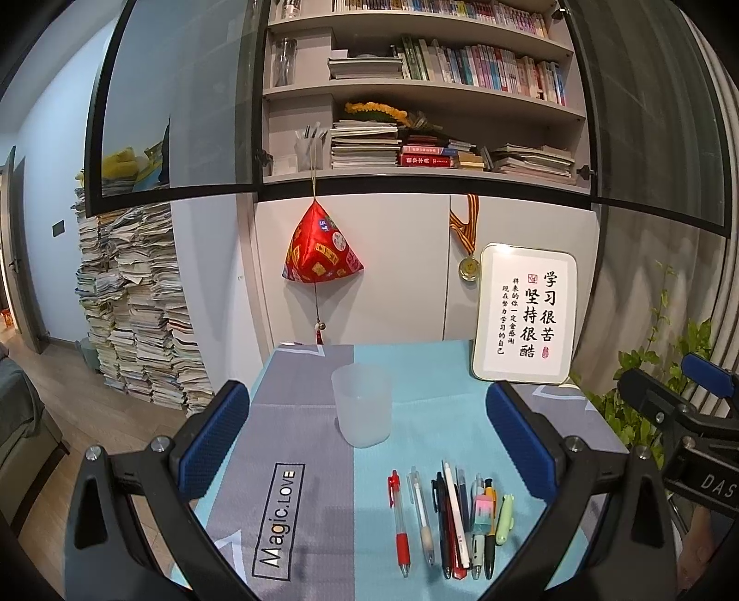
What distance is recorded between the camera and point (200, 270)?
0.691m

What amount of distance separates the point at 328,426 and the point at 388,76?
0.859 m

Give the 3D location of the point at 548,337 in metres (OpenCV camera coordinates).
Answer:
(0.314, 0.062, 0.430)

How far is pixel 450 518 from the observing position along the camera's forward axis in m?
0.226

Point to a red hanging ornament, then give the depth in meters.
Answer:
(320, 254), 0.600 meters

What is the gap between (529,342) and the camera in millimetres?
441

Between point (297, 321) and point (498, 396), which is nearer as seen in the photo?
point (498, 396)

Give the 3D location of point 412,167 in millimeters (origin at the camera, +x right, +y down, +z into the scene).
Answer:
(106, -347, 669)

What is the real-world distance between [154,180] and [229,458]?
0.976m

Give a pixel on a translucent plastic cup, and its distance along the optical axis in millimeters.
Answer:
(363, 405), 311 millimeters

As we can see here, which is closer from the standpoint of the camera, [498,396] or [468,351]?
[498,396]

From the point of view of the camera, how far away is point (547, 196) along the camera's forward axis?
0.684 meters

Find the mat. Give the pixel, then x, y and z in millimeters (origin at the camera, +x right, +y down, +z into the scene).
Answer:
(276,462), at (-122, 207, 309)

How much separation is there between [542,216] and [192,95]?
1040 mm

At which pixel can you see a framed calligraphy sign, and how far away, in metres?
(527, 318), 0.445 metres

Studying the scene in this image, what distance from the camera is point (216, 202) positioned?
0.622m

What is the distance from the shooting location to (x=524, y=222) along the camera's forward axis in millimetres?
693

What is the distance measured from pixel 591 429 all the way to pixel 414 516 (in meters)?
0.304

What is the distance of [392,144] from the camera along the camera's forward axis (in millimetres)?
685

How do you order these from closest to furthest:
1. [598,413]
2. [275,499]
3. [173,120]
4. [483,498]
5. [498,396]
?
[498,396]
[483,498]
[275,499]
[598,413]
[173,120]

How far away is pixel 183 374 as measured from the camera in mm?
933
